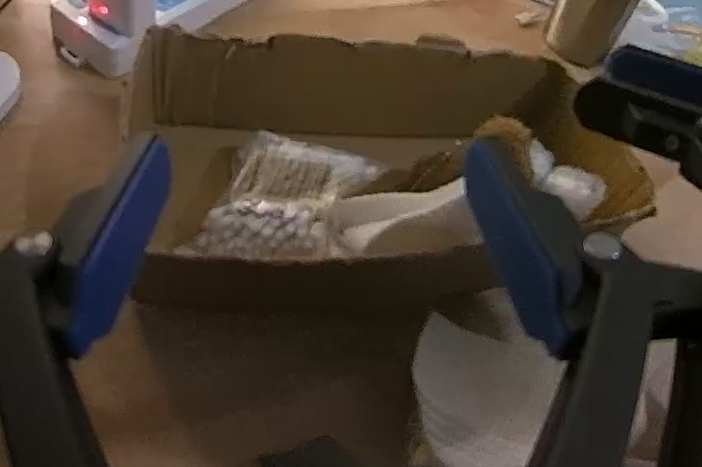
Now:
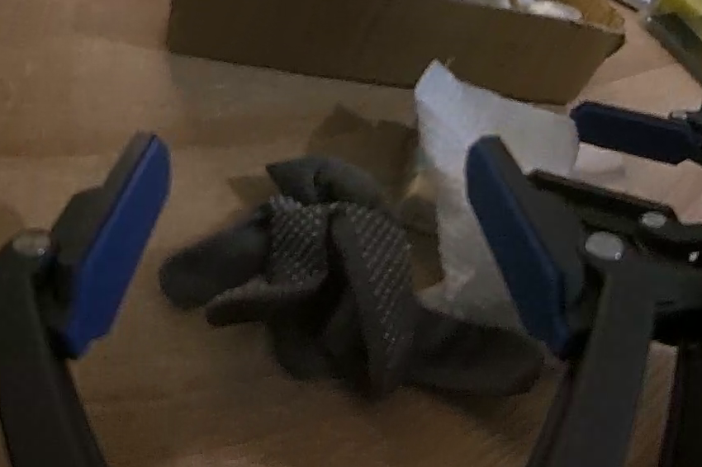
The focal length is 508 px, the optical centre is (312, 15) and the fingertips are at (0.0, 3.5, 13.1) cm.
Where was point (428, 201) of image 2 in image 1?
out of view
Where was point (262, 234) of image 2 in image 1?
out of view
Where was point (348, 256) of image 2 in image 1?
out of view
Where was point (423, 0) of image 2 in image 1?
[414, 262]
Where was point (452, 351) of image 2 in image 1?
out of view
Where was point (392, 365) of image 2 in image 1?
out of view
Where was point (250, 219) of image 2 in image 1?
out of view
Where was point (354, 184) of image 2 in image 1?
out of view
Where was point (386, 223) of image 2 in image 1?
out of view
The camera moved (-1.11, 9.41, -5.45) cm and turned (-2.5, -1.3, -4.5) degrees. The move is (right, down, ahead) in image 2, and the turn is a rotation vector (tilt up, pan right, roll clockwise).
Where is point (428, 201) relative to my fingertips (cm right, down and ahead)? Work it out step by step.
Same point in image 1: out of view, so can't triangulate
Estimated depth ≈ 19.1 cm
Right of the camera ≈ 4.6 cm
Down from the camera ≈ 7.5 cm
Offset = (right, down, depth) − fingertips = (4.6, 7.5, 19.1) − (0.0, 3.5, 13.1) = (4.6, 4.0, 6.0) cm
Would the fingertips close on that exact spot? no
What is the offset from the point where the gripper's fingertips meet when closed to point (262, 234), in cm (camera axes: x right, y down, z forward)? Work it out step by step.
Same point in image 1: out of view, so can't triangulate
Estimated depth ≈ 16.9 cm
Right of the camera ≈ -1.8 cm
Down from the camera ≈ 7.8 cm
Offset = (right, down, depth) − fingertips = (-1.8, 7.8, 16.9) − (0.0, 3.5, 13.1) = (-1.8, 4.3, 3.8) cm
Would the fingertips close on that exact spot? no
